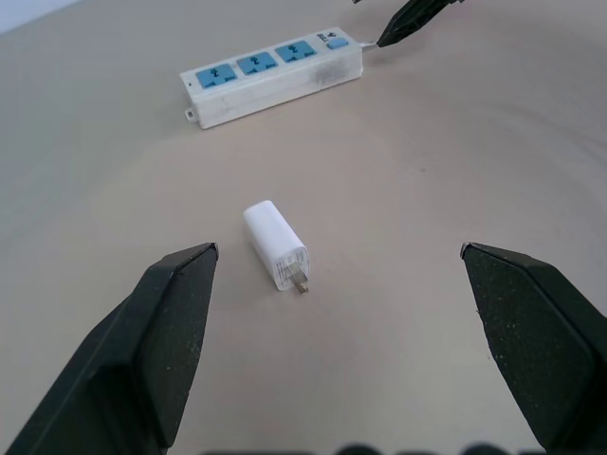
- Compared to 40 millimetres, is the white charger seen at (279,246) wider? Answer yes or no.
- no
- Calculate the distance from the power strip seen at (230,89) to the white charger seen at (279,246).
- Somewhere around 180 millimetres.
- Measure the power strip for me, longest side.
- My estimate is 167 millimetres.
